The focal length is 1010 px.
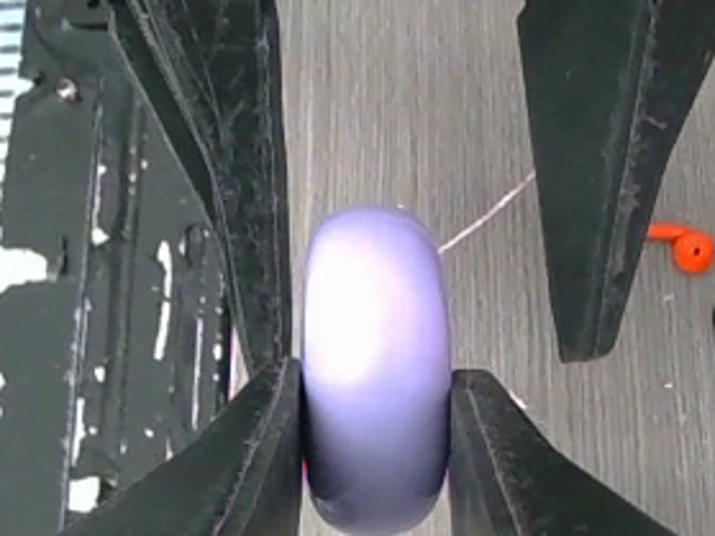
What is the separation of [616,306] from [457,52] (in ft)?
0.90

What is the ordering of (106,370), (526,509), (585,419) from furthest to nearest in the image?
(106,370)
(585,419)
(526,509)

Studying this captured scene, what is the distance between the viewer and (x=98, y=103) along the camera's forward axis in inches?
17.57

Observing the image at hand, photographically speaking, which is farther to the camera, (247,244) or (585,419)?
(585,419)

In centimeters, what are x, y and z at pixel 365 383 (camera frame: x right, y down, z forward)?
(0.1, 1.5, 13.0)

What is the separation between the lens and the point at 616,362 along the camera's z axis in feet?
1.26

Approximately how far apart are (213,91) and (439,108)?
292 mm

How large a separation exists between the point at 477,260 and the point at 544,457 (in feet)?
0.99

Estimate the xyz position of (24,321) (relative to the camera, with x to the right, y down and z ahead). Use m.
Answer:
(-0.139, 0.023, 0.426)

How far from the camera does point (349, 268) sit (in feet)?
0.45

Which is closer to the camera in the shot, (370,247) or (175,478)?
(175,478)

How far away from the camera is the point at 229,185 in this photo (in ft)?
0.49

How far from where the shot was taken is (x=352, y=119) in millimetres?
430

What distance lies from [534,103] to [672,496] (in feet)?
0.75

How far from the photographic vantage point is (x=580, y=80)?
17.1 centimetres

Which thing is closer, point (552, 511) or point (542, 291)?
point (552, 511)

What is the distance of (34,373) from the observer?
0.42m

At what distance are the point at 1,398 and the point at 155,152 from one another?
12.1 centimetres

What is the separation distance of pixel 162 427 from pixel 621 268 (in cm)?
27.6

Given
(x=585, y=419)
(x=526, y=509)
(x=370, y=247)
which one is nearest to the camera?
(x=526, y=509)

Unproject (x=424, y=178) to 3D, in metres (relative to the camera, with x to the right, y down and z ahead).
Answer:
(0.028, -0.037, 0.417)

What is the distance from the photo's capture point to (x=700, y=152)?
402 mm

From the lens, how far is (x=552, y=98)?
0.18 meters
